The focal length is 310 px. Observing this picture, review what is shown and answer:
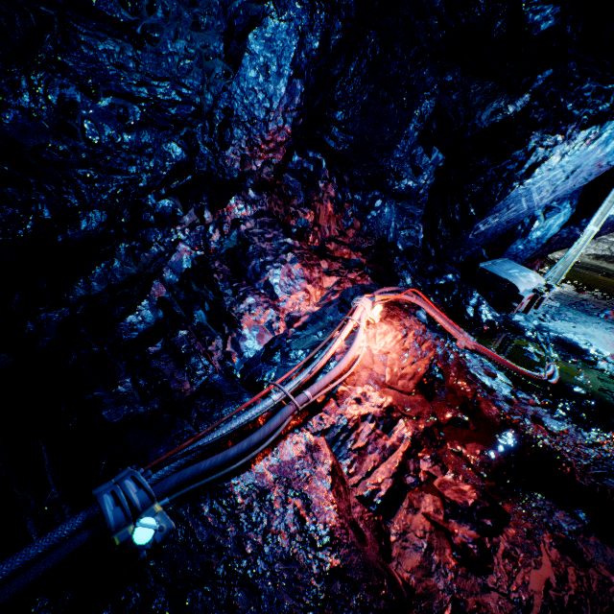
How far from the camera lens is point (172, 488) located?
1617 mm

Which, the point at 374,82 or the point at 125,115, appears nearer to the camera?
the point at 125,115

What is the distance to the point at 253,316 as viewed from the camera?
3.04 metres

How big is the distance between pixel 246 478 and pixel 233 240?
2.40m

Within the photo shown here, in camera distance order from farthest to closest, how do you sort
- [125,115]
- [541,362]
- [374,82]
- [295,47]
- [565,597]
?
[541,362] > [374,82] > [295,47] > [125,115] > [565,597]

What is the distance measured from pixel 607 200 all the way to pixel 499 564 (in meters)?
8.10

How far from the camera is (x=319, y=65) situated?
10.4 feet

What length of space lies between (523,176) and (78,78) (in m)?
6.48

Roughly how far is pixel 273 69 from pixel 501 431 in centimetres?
437

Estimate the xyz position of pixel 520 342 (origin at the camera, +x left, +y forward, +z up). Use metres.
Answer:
(-3.94, 5.66, -0.65)

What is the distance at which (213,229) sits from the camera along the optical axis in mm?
3312

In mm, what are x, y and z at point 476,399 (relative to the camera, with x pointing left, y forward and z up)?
(-2058, 3730, -1125)

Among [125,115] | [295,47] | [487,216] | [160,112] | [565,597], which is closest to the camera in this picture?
[565,597]

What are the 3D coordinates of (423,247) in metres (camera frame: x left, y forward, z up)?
(-2.69, 7.07, 1.38)

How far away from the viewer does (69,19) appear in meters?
1.90

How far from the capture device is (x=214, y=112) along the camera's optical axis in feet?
10.2

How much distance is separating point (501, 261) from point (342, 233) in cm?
503

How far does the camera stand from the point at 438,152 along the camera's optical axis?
530cm

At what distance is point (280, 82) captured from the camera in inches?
120

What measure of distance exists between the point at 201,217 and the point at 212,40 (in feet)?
4.83

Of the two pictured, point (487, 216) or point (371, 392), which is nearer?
point (371, 392)

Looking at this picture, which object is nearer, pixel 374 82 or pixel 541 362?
pixel 374 82

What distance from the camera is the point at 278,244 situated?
360 centimetres
